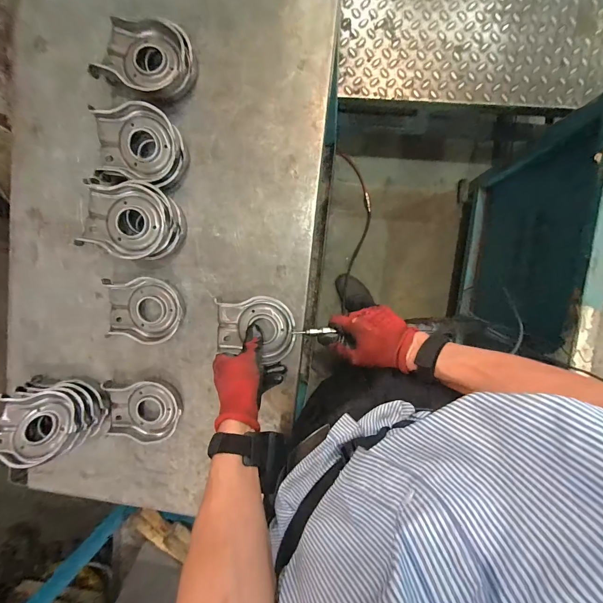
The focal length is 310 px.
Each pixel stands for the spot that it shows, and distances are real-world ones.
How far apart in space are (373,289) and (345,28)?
0.80m

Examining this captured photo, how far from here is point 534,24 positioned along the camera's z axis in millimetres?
804

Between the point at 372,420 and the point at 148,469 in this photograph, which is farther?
the point at 148,469

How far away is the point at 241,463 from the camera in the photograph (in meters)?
0.34

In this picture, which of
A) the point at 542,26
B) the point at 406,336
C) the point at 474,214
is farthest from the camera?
the point at 474,214

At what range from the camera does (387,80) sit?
0.85 meters

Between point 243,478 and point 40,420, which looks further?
point 40,420

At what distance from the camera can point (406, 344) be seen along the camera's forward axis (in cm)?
42.2

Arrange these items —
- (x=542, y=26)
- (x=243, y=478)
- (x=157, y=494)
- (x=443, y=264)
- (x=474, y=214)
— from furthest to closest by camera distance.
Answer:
(x=443, y=264), (x=474, y=214), (x=542, y=26), (x=157, y=494), (x=243, y=478)

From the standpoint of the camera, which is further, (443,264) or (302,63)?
(443,264)

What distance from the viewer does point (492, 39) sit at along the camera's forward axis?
81.9cm

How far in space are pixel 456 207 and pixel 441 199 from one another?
0.206 ft

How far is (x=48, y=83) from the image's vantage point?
496 mm

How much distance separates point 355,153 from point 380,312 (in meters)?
0.97

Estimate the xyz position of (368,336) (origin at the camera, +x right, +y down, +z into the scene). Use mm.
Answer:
(94, 50, 435)

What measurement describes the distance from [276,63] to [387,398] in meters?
0.50

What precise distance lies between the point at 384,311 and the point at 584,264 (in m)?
0.41

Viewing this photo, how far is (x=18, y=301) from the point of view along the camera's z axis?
0.54 m

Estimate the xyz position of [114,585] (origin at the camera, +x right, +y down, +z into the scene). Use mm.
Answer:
(-706, 1072, 1168)

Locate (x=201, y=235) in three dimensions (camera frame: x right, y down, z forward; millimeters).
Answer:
(-158, -103, 491)

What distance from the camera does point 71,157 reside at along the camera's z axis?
519 millimetres

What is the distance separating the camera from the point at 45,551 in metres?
1.34

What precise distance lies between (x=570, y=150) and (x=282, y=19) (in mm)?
626
